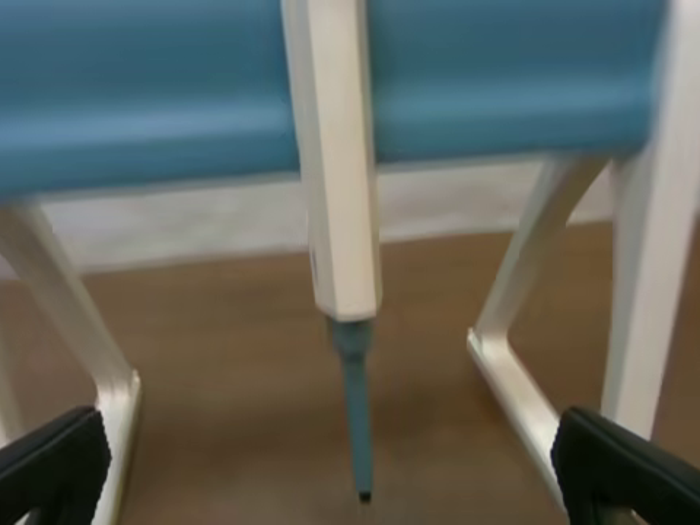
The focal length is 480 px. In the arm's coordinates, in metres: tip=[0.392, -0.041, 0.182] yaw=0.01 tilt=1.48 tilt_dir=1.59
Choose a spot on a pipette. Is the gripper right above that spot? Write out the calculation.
Pipette: at (340, 219)
Going straight down, the gripper lands: below the picture
Error right in the picture: about 0.002 m
Error up in the picture: about 0.086 m
Picture right, in the arm's axes = (cos(yaw), sin(yaw)) = (cos(0.01), sin(0.01)) = (1.000, 0.010)
Picture up, in the arm's axes = (-sin(yaw), cos(yaw)) = (-0.010, 1.000)
Move = error right * picture right + error up * picture up = 0.002 * (1.000, 0.010) + 0.086 * (-0.010, 1.000) = (0.001, 0.086) m
Target = tip + move = (0.392, -0.041) + (0.001, 0.086) = (0.393, 0.045) m
Distance to move = sqrt(0.001^2 + 0.086^2) = 0.086 m
Lined up (within 0.02 m)? 0.086 >= 0.02, so no
